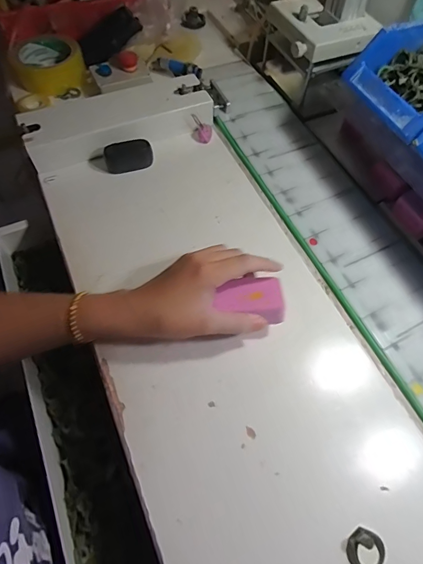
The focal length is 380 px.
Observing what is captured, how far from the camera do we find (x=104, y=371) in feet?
1.312

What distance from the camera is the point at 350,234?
1.521ft

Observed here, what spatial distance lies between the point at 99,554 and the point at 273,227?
37.8 centimetres

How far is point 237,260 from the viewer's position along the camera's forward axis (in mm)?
367

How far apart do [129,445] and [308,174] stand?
0.386m

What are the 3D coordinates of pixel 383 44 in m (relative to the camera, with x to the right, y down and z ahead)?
(0.194, -0.267, 0.389)

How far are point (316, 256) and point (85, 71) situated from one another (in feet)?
1.559

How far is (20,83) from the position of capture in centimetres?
59.9

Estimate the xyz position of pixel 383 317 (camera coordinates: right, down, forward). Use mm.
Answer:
(191, 37, 414)

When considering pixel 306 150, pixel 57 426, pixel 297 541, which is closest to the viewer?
pixel 297 541

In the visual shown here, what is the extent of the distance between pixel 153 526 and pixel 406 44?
1.757 feet

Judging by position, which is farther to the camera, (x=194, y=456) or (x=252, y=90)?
(x=252, y=90)

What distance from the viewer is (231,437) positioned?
1.220ft

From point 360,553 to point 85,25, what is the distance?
2.537ft

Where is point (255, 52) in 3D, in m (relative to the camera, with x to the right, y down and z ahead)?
(0.080, -0.409, 0.634)

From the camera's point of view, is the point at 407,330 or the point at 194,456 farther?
the point at 407,330

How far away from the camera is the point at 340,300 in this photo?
16.91 inches

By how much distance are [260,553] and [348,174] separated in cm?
43.7

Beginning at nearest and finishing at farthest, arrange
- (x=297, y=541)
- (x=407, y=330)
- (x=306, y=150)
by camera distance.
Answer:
(x=297, y=541) → (x=407, y=330) → (x=306, y=150)

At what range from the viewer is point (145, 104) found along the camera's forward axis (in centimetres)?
51.6

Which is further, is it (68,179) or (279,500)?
(68,179)

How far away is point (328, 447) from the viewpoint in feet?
1.199

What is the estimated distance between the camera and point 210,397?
1.273 feet
